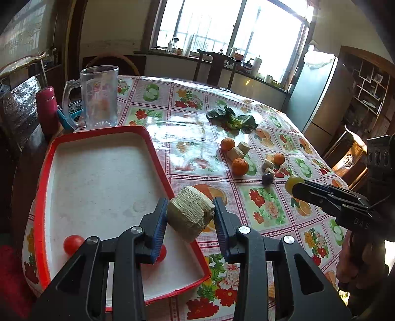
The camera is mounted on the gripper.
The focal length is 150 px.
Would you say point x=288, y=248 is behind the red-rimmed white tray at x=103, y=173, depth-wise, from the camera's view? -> no
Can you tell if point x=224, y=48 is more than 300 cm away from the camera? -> no
